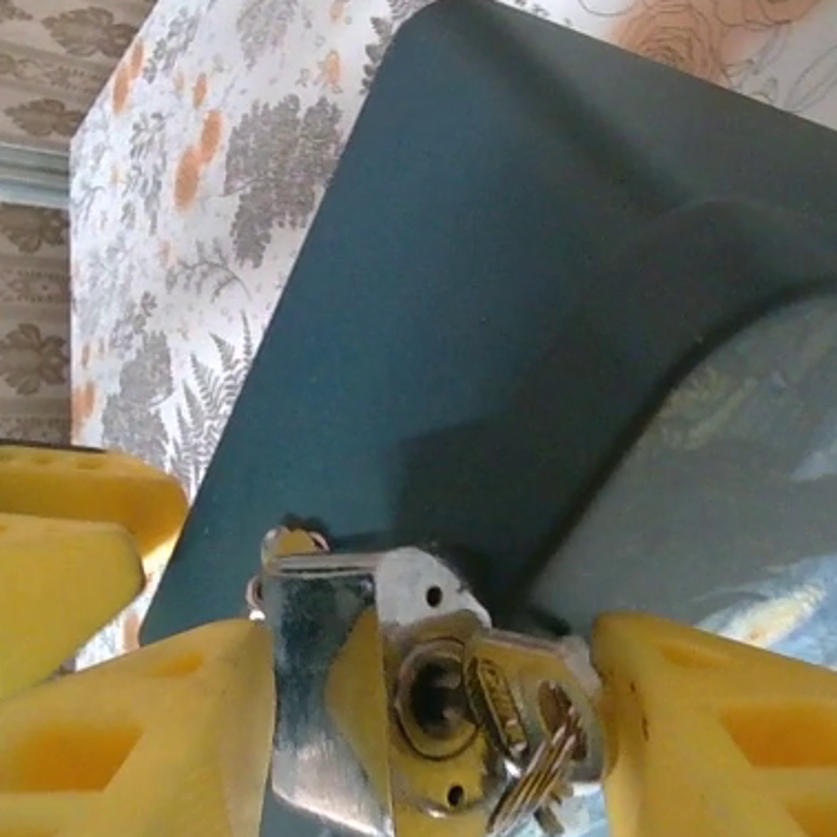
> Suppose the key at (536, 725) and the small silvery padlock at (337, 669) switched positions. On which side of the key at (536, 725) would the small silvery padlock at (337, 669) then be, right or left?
right
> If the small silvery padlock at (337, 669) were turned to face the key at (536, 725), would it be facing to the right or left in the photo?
right
